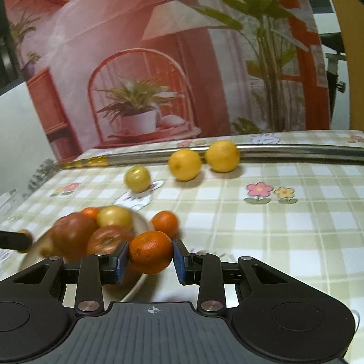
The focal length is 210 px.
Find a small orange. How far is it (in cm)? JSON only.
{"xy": [165, 222], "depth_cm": 24.9}
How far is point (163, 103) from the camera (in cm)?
70.8
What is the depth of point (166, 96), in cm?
68.8
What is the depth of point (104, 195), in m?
0.406
